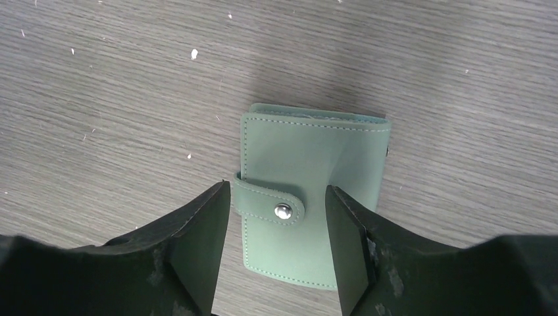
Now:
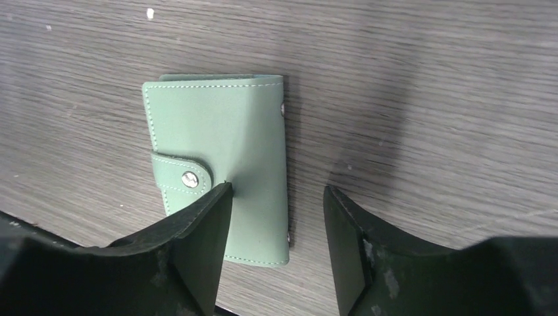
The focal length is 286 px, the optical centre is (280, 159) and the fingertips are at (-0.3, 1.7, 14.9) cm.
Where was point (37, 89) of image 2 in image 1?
[47, 108]
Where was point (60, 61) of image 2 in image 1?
[82, 85]
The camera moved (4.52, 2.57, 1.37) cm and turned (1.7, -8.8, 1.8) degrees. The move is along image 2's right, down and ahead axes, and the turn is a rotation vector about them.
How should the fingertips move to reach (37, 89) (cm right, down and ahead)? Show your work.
In image 1: (47, 108)
Lens distortion: small
Without the rotation = (47, 108) rotated by (-1.7, 8.8, -1.8) degrees = (112, 127)
Disparity in x = 112 - 37 = 75 px
Pixels from centre = 112 - 280 = -168 px
Depth = (focal length * move right - pixels from centre * move ahead) / disparity = (286 * 4.52 - (-168) * 1.37) / 75 = (1292.72 - (-230.16)) / 75 = 1522.88 / 75 = 20.3 cm
Right of the camera ≈ -17.6 cm
Down from the camera ≈ -5.0 cm
Offset = (right, down, depth) - fingertips = (-17.6, -5.0, 20.3) - (-0.3, 1.7, 14.9) = (-17.3, -6.7, 5.4) cm
Between the fingers? no
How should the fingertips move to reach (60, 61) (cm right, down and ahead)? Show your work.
In image 1: (82, 85)
Lens distortion: small
Without the rotation = (82, 85) rotated by (-1.7, 8.8, -1.8) degrees = (140, 105)
Disparity in x = 140 - 60 = 80 px
Pixels from centre = 140 - 280 = -140 px
Depth = (focal length * move right - pixels from centre * move ahead) / disparity = (286 * 4.52 - (-140) * 1.37) / 80 = (1292.72 - (-191.8)) / 80 = 1484.52 / 80 = 18.6 cm
Right of the camera ≈ -14.6 cm
Down from the camera ≈ -6.4 cm
Offset = (right, down, depth) - fingertips = (-14.6, -6.4, 18.6) - (-0.3, 1.7, 14.9) = (-14.3, -8.1, 3.7) cm
Between the fingers? no
